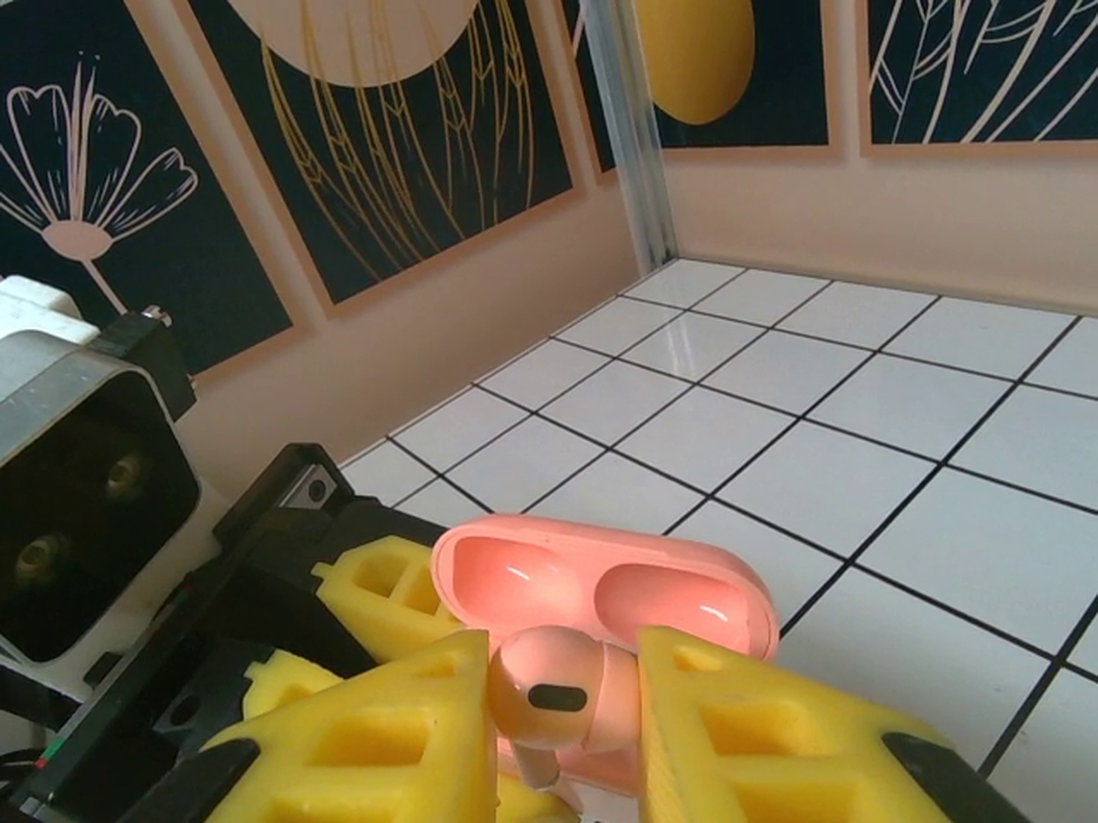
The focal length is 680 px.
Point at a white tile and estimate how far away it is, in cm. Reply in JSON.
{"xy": [820, 484], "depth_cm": 42.7}
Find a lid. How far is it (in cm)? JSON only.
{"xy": [512, 573], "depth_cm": 12.1}
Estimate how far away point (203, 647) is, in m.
0.14
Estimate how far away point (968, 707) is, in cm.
29.0
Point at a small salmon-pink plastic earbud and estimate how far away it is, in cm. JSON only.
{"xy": [561, 686], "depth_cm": 8.1}
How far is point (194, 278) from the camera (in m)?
0.57
